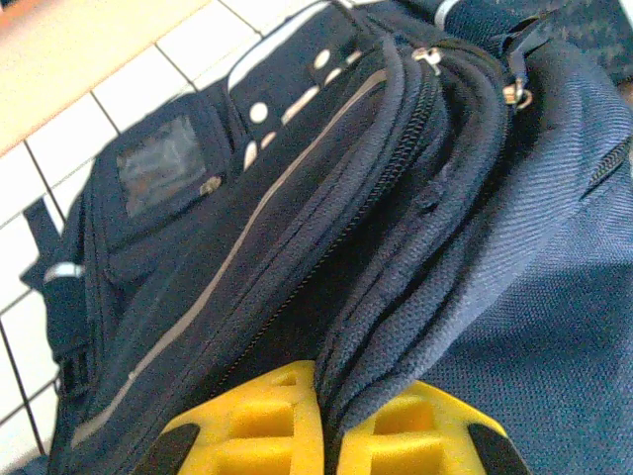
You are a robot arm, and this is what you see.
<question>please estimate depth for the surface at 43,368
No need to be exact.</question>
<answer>0.35 m.</answer>
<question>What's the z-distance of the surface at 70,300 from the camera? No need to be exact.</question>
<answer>0.30 m.</answer>
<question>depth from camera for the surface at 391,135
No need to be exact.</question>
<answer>0.09 m.</answer>
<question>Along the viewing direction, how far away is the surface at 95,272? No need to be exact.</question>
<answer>0.29 m.</answer>
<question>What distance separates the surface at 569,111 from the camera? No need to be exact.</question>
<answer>0.08 m.</answer>
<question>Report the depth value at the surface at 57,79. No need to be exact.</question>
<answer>0.45 m.</answer>
